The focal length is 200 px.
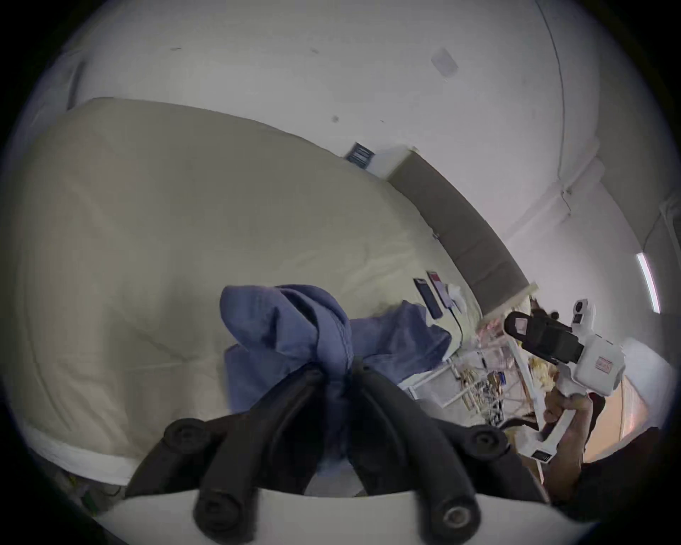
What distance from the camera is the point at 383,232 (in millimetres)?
690

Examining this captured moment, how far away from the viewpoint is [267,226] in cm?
37.5

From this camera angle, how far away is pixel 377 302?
44.5 cm

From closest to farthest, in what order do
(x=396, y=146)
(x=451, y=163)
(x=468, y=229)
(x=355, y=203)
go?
(x=355, y=203) < (x=468, y=229) < (x=396, y=146) < (x=451, y=163)

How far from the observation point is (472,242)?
0.878m

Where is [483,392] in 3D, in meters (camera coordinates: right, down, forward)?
(1.324, 1.105, 1.343)

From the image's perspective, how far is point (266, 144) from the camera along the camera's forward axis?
61.3cm

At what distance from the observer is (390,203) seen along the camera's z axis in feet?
3.203

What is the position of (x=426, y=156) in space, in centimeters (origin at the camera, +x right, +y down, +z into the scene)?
(68.4, -94.2, 135.0)

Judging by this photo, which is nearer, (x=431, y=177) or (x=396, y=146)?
(x=431, y=177)

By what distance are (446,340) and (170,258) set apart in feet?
1.692

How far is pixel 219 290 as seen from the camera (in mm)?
246

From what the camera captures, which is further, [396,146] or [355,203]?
[396,146]

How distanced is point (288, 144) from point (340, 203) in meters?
0.395

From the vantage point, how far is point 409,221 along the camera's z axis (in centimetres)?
94.1

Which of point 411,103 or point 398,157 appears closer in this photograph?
point 411,103

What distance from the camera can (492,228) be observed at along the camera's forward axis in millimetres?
813

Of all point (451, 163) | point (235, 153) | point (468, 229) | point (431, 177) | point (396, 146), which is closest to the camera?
point (235, 153)

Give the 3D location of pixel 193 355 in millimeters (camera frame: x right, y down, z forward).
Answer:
(-171, 95, 179)

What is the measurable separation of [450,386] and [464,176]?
6.435 ft

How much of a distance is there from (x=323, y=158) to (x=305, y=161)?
0.624ft

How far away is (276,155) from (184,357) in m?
0.658

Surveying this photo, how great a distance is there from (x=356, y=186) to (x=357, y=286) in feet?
1.921
